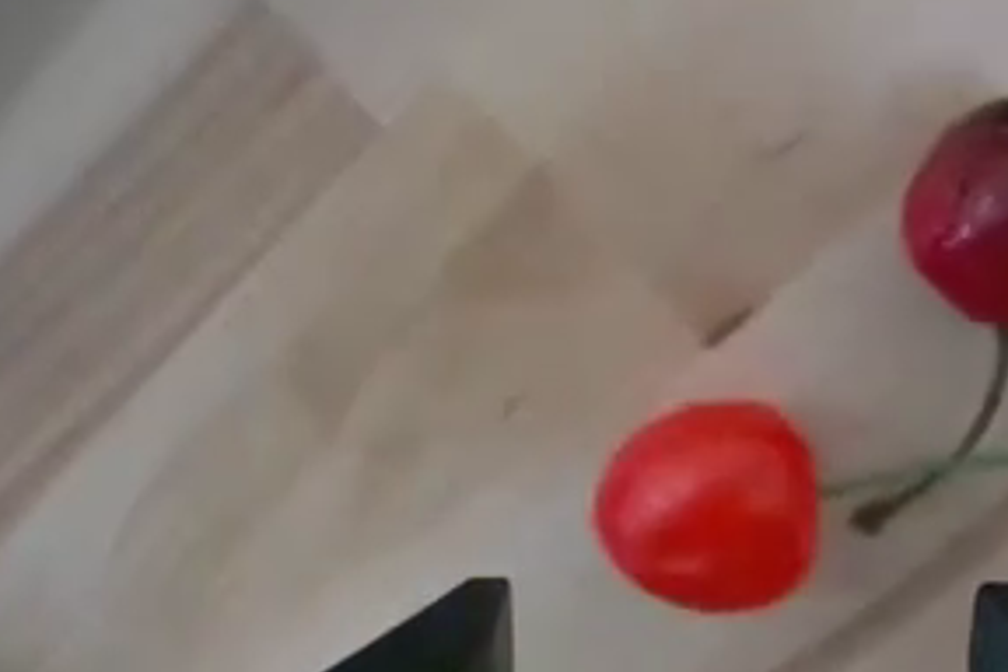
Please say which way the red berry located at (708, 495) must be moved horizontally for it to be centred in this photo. left
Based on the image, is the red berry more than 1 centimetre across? Yes
